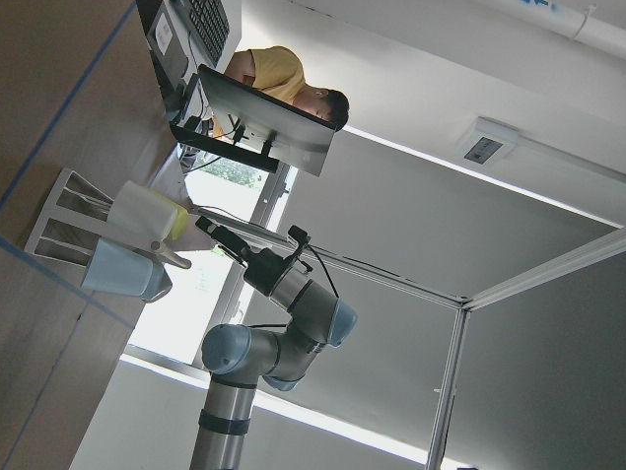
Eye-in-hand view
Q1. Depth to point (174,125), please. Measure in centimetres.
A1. 120.8cm

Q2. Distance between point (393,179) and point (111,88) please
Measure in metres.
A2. 2.353m

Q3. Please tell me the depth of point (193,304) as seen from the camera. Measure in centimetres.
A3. 270.0cm

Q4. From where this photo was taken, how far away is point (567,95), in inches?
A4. 86.7in

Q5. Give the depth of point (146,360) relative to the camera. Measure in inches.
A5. 95.9in

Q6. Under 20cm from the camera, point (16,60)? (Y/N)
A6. N

